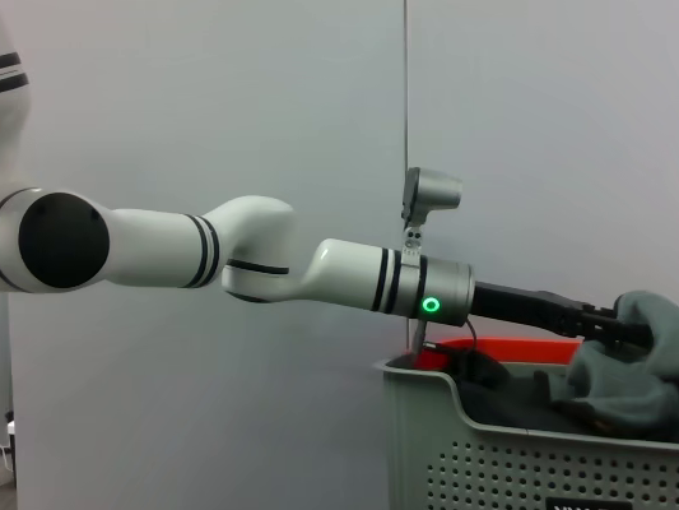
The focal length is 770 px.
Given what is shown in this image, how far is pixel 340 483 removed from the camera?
2.752 ft

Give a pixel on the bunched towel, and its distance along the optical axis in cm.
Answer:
[660, 351], 59.1 cm

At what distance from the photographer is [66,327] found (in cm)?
82.1

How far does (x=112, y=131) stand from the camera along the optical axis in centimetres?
82.3

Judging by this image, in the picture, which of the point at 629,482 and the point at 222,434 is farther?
the point at 222,434

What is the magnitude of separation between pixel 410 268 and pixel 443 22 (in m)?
0.320

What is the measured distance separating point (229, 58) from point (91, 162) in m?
0.183

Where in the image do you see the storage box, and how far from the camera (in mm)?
(506, 477), 567 mm

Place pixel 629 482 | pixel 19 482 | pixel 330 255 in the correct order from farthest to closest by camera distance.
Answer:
1. pixel 19 482
2. pixel 330 255
3. pixel 629 482

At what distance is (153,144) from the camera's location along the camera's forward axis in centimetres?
82.5

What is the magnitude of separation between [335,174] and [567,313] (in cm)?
30.2

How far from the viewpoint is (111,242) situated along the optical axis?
0.532 m

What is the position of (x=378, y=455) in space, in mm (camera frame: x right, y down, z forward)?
(43, 219, 838)

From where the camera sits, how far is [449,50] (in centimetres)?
84.1

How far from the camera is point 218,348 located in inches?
32.65

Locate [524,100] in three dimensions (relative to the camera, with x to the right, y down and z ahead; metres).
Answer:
(0.201, -0.168, 0.846)

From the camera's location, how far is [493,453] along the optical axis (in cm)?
57.1

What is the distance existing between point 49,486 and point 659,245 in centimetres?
70.9

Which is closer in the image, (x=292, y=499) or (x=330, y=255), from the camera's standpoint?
(x=330, y=255)
